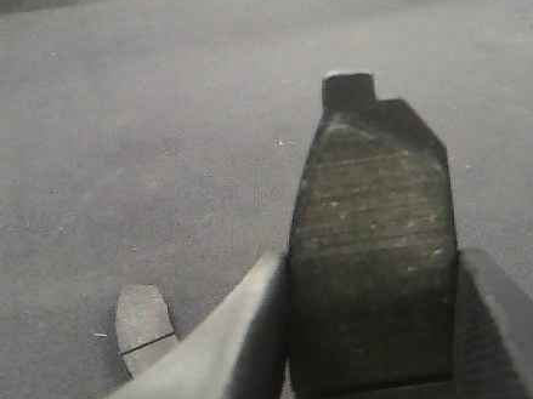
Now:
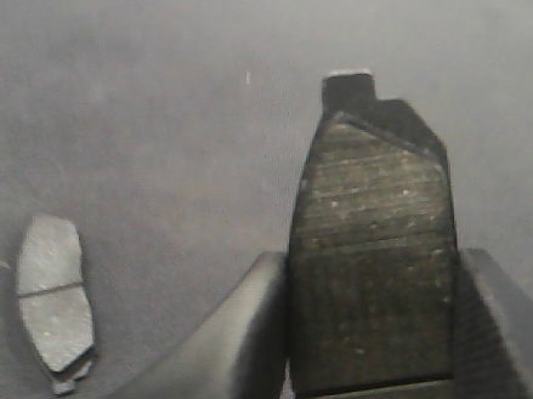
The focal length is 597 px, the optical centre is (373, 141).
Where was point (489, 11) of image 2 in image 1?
[484, 42]
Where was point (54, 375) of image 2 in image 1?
out of view
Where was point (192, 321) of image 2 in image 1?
hidden
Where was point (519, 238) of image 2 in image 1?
out of view
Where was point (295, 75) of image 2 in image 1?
hidden
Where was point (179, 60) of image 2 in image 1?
[217, 141]
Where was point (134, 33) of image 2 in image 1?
[174, 129]
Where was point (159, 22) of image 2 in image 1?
[194, 116]
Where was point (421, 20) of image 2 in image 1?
[424, 63]
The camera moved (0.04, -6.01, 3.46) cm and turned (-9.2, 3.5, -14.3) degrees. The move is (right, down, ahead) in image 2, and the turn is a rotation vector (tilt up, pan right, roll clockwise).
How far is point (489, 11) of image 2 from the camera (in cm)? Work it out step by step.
Same point in image 1: (484, 42)
Lens distortion: small
Without the rotation = (484, 42) rotated by (9.2, -3.5, 14.3) degrees = (484, -30)
Disparity in y = -30 - 11 = -41 px
Pixels from centre = -30 - 141 = -171 px
Depth = (focal length * move down - pixels from centre * move ahead) / disparity = (597 * (-6.01) - (-171) * 3.46) / (-41) = (-3587.97 - (-591.66)) / (-41) = -2996.31 / (-41) = 73.1 cm
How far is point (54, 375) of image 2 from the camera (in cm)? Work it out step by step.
Same point in image 1: out of view, so can't triangulate
Estimated depth ≈ 32.2 cm
